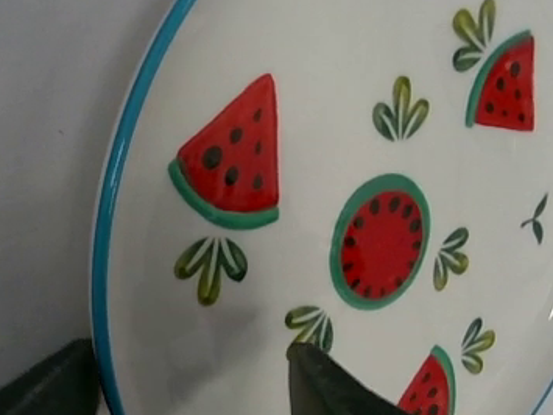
The picture puts pixel (401, 124) at a depth of 18cm.
Measured from the camera, pixel (391, 386) is 20cm away.
Between pixel (218, 301) and pixel (429, 91), the one lying at greater depth is pixel (429, 91).
The range from the camera to pixel (345, 92) is 16cm.
Pixel (388, 78) lies at roughly 17cm from the camera.
Measured from the camera, pixel (133, 311) is 14cm away.
